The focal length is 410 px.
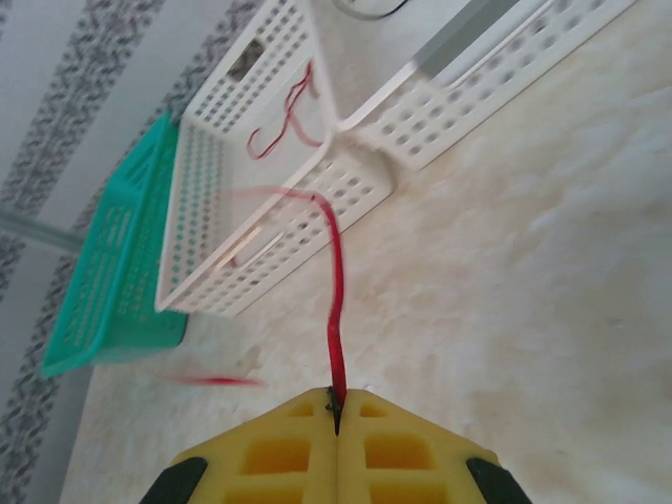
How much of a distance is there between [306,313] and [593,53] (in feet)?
0.91

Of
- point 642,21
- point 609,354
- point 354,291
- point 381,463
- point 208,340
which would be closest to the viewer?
point 381,463

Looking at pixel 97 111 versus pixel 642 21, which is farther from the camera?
pixel 97 111

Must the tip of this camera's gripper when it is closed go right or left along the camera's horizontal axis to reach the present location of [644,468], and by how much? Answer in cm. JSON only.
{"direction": "right", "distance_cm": 12.5}

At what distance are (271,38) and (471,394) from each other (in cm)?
48.7

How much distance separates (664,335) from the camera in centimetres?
17.7

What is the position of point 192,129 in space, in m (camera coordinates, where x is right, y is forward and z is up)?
(-0.205, 0.586, 0.181)

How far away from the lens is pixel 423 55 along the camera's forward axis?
23.2 centimetres

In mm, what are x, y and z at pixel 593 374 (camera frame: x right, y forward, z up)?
(120, 191, -55)

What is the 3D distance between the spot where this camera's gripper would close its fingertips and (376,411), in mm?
15

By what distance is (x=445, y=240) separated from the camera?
280mm

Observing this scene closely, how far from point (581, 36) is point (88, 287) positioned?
702 millimetres

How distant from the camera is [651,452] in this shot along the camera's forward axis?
0.548ft

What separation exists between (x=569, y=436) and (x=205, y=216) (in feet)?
1.43

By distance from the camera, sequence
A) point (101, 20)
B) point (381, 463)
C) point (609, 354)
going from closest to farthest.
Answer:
point (381, 463), point (609, 354), point (101, 20)

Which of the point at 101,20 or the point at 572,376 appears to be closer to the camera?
the point at 572,376

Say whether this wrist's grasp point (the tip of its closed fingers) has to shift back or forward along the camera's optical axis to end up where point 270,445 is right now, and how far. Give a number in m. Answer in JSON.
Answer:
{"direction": "back", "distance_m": 0.022}

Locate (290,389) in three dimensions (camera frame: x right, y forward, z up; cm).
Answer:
(-3.8, 34.2, -11.0)

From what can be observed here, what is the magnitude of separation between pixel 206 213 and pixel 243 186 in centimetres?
6.4

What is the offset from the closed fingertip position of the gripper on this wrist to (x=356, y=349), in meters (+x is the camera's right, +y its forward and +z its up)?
(0.014, 0.211, -0.033)

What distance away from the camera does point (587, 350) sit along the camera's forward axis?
0.20 m

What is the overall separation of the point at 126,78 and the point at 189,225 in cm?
28.9

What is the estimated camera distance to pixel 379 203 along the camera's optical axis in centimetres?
34.2

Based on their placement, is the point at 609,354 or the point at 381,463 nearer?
the point at 381,463

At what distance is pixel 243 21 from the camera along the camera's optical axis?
543mm

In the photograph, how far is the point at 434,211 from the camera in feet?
0.97

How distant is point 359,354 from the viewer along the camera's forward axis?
0.30m
